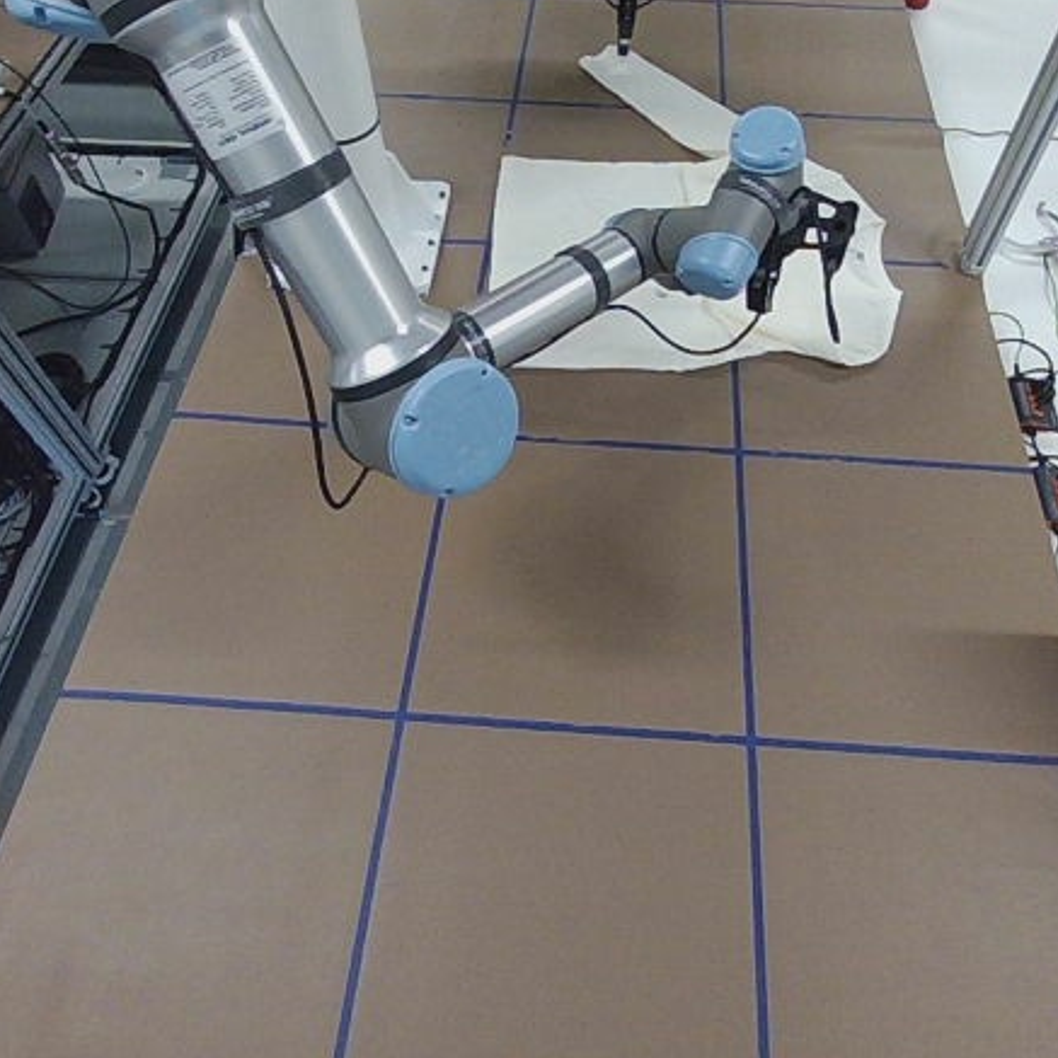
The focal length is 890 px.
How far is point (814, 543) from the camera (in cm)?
115.7
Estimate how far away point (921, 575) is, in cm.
113.1
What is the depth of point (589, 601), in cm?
110.9
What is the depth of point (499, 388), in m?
0.730
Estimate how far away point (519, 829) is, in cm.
95.5
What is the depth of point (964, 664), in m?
1.061
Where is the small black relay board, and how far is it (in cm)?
(1035, 398), 138.2 cm
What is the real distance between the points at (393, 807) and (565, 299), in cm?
57.8
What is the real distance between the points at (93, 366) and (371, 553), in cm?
154.5
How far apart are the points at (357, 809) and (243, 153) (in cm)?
68.1
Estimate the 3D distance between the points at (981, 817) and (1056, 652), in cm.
23.5
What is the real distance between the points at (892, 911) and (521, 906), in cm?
37.7
